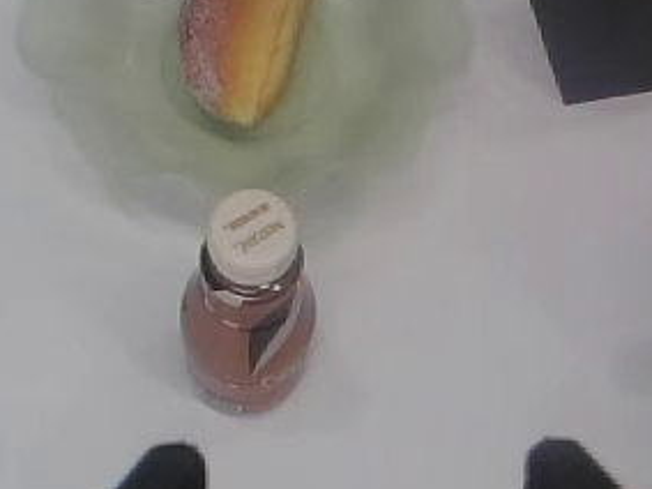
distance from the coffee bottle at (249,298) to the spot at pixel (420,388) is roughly 6.3 inches
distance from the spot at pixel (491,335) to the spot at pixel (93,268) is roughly 7.8 inches
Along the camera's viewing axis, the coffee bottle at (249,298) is 16.2 inches out.
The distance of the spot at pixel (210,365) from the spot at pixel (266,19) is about 7.0 inches.
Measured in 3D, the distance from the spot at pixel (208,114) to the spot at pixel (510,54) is 6.7 inches.
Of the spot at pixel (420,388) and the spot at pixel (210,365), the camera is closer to the spot at pixel (210,365).
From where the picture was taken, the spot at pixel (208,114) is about 23.0 inches away.
